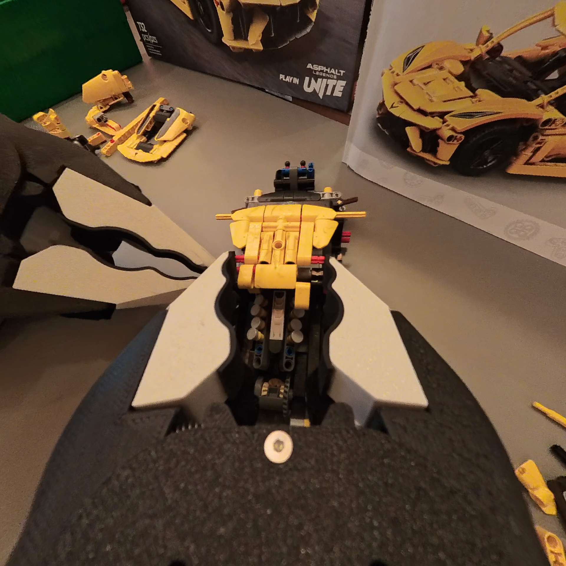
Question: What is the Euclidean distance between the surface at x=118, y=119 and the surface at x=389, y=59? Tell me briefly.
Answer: About 361 mm.

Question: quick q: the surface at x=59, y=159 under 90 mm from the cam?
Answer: no

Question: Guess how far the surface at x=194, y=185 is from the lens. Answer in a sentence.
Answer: It's 269 mm away.

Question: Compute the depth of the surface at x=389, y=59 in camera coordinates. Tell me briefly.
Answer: Depth: 175 mm.

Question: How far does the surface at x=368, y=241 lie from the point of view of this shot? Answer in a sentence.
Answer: It's 218 mm away.

